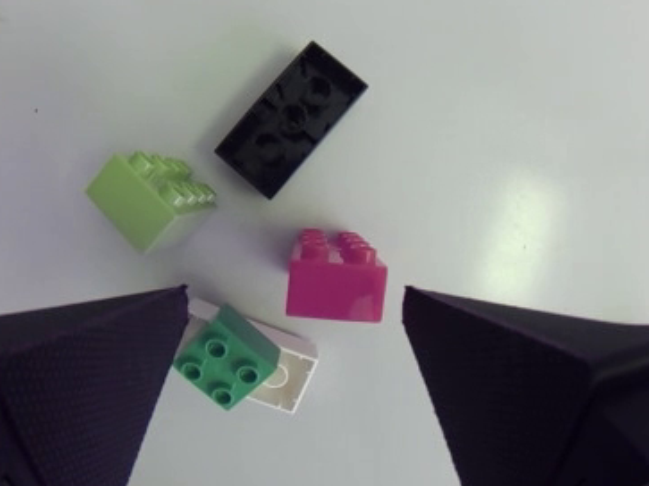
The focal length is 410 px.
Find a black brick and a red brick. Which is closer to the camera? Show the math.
Black brick: at (294, 115), depth ≈ 16.8 cm
Red brick: at (338, 276), depth ≈ 12.5 cm
Depths: 12.5 < 16.8
Closer: red brick
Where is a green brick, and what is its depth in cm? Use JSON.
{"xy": [224, 365], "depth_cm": 14.8}
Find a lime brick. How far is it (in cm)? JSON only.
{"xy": [152, 199], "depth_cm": 12.7}
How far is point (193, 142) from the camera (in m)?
0.19
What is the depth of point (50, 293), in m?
0.19
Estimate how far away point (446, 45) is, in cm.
18.7
